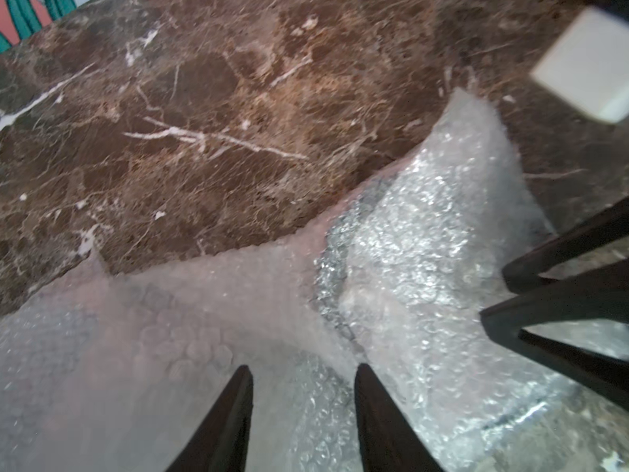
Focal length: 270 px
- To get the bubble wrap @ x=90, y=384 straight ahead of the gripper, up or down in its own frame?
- In the gripper's own frame, the vertical direction toward the bubble wrap @ x=90, y=384 is down.
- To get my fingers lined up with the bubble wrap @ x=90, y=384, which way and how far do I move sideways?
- 15.5 centimeters left to line up with the bubble wrap @ x=90, y=384.
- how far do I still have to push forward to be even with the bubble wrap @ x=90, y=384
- 6.4 centimeters.
